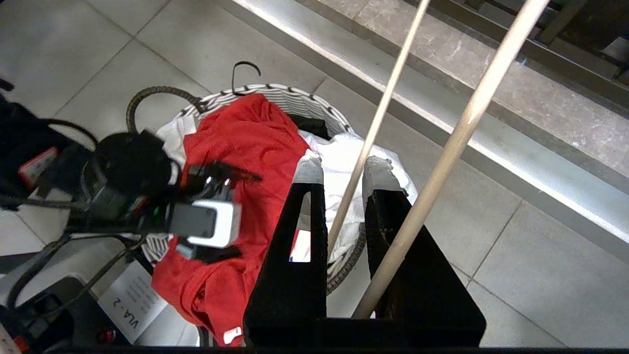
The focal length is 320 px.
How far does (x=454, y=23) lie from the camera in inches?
24.41

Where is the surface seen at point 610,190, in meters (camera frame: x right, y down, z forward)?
(0.557, 0.023, 0.608)

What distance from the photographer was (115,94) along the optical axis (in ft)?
3.26

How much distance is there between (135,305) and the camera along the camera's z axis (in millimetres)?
571

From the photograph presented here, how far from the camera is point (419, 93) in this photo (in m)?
0.76

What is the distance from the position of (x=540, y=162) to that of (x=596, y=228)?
0.21 m

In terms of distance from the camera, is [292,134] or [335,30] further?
[335,30]

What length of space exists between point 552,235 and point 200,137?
0.83 meters

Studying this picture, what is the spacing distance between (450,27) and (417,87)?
14.4cm

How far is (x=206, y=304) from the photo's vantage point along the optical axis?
0.45 m

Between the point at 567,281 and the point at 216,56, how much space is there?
112.4 centimetres

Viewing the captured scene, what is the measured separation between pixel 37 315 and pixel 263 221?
1.786 feet

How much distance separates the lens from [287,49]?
0.97 metres

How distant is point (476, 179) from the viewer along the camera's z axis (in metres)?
0.84

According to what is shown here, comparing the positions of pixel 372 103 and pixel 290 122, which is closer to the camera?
pixel 290 122

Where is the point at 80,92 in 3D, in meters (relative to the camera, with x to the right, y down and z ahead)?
(-0.755, -0.273, 1.010)

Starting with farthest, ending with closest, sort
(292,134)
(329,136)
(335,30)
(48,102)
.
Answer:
(48,102)
(335,30)
(329,136)
(292,134)

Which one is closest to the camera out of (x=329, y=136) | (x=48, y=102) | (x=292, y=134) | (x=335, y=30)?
(x=292, y=134)

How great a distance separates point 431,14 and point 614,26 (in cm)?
28.2

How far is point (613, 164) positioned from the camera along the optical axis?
537mm

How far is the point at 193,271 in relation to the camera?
461 millimetres

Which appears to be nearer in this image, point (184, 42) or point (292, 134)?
point (292, 134)

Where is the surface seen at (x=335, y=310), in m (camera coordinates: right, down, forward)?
(0.043, 0.318, 0.773)
